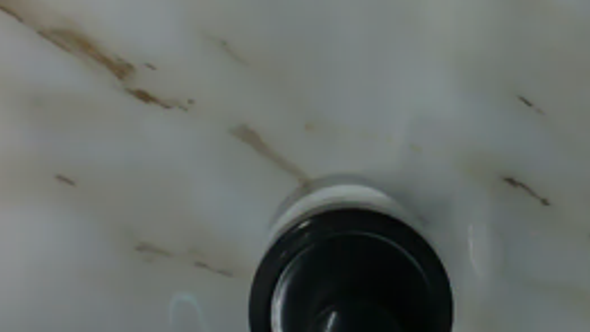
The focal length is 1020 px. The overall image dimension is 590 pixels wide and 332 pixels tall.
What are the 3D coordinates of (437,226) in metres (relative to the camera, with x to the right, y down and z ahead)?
(0.059, 0.025, 0.424)

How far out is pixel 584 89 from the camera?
1.372ft

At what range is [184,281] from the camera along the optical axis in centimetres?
42.7

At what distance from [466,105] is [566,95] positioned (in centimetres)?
4.1

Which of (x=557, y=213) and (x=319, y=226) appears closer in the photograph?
(x=319, y=226)

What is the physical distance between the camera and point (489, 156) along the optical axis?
421mm

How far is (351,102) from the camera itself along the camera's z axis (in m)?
0.420

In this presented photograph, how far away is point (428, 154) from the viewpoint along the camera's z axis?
421 mm

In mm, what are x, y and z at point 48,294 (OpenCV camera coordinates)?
(-100, 52, 428)

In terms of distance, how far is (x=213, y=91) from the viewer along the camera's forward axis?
16.54 inches

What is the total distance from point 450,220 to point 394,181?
0.028 meters

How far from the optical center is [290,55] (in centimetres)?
41.8

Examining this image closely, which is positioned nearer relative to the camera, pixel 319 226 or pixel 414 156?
pixel 319 226

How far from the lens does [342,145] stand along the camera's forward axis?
16.59 inches

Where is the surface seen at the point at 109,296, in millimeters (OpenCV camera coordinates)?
(-76, 53, 428)

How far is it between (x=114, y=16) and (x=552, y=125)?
186mm

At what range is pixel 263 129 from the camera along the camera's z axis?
42.1cm

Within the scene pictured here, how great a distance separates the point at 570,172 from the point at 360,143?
0.289ft

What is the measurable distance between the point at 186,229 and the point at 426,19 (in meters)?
0.131

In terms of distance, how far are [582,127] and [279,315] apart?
17.2 cm

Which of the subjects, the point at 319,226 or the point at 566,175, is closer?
the point at 319,226
